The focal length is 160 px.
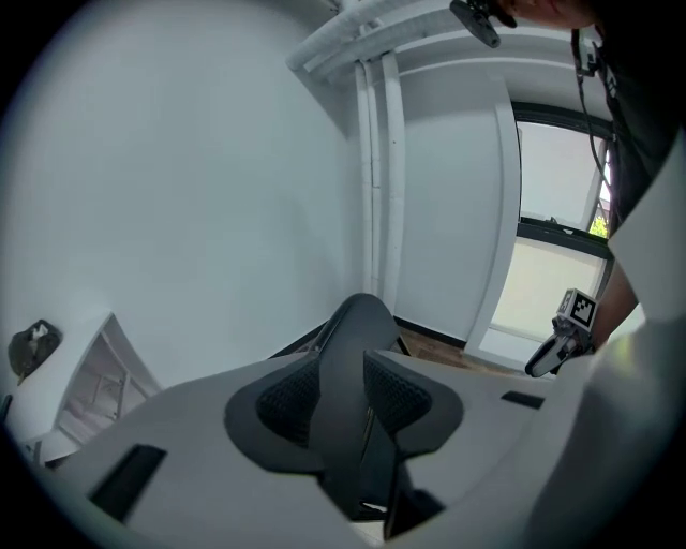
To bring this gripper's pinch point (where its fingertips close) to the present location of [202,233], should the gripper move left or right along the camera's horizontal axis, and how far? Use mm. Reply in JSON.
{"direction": "left", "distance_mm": 658}

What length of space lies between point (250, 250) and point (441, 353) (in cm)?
145.5

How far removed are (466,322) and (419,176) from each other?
105.5 cm

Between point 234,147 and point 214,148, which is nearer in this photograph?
point 214,148

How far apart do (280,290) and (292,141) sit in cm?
93.5

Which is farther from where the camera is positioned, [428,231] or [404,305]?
[404,305]

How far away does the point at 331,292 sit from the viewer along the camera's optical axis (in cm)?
135.4

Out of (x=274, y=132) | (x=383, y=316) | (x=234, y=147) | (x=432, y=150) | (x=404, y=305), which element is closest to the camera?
(x=383, y=316)

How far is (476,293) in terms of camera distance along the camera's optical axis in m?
0.886

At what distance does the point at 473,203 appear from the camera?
0.751m

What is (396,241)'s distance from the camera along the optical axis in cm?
92.2

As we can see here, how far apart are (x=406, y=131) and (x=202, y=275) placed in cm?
145.8

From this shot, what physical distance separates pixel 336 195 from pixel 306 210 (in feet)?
1.006

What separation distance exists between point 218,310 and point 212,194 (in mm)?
579

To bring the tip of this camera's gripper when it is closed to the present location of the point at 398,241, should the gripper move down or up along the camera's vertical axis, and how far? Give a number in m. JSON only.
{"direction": "up", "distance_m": 0.243}

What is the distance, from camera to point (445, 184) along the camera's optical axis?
81.5 centimetres

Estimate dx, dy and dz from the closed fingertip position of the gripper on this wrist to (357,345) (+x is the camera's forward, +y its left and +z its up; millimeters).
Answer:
(164, -18, -76)

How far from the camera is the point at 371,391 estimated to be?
0.283 feet

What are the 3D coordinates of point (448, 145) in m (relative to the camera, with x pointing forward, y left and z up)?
(0.711, -0.630, 0.769)

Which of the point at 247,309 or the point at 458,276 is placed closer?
the point at 247,309

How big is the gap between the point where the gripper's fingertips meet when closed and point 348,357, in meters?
0.156

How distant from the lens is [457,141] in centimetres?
67.0

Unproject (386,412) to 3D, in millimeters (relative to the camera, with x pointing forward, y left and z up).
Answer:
(72, -24, -78)

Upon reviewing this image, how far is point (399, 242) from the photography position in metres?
0.927

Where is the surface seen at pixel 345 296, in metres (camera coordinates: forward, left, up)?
(1.502, -0.023, -0.216)

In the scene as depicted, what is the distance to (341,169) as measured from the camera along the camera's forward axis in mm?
1142

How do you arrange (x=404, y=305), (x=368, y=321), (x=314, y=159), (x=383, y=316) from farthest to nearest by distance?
(x=404, y=305) > (x=314, y=159) > (x=383, y=316) > (x=368, y=321)
